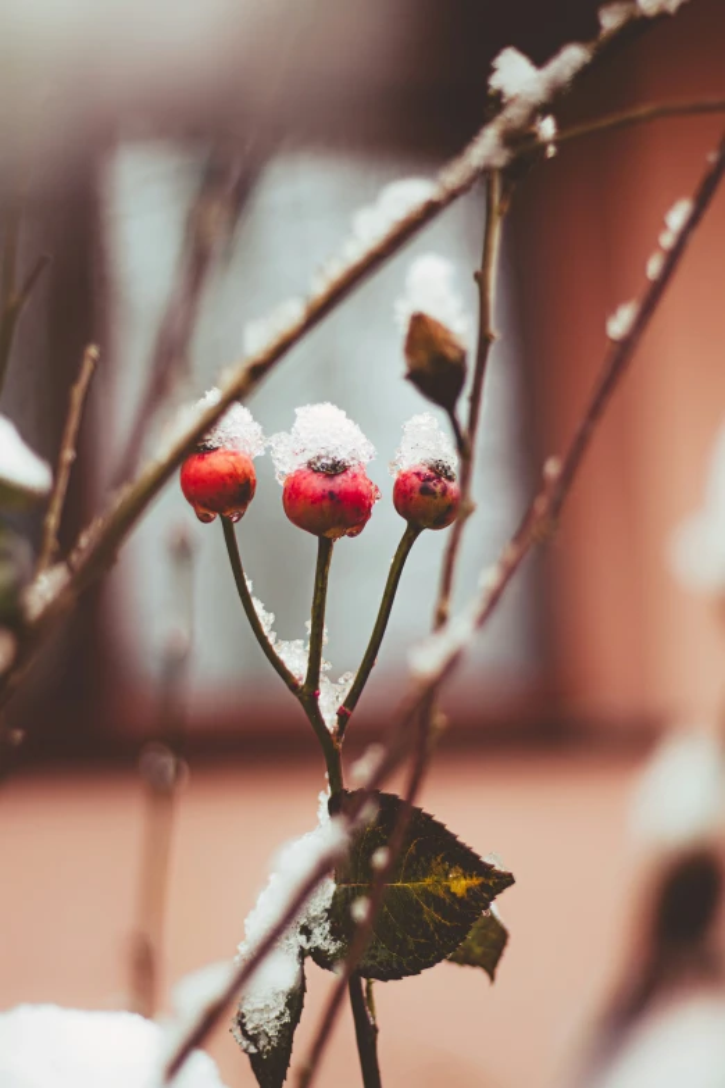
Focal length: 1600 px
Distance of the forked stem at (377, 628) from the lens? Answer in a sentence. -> The forked stem at (377, 628) has a depth from the camera of 21.7 centimeters.
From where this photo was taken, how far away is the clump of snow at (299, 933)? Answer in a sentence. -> The clump of snow at (299, 933) is at a depth of 22.0 centimeters.
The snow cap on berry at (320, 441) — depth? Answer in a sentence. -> By my estimate, the snow cap on berry at (320, 441) is 22.9 centimeters from the camera.
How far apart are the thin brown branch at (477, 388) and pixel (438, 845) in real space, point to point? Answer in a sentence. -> The distance of the thin brown branch at (477, 388) from pixel (438, 845) is about 6.7 centimeters.
